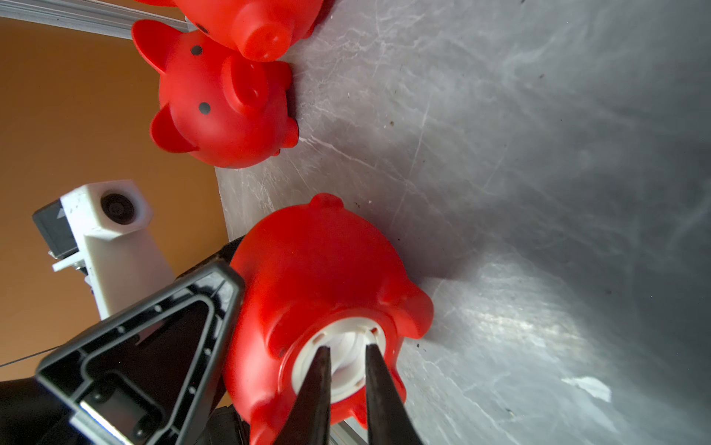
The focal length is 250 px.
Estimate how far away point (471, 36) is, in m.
0.104
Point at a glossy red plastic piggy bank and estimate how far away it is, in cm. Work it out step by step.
Position in the image: (331, 292)
Edges: (227, 356), (411, 281)
Size in pixels = sqrt((411 - 227)^2 + (356 - 281)^2) = 199 px
Physical size: about 8.7 cm
Distance = focal length * physical size / size in pixels = 250 * 8.7 / 199 = 10.9 cm
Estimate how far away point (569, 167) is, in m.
0.086
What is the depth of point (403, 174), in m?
0.146
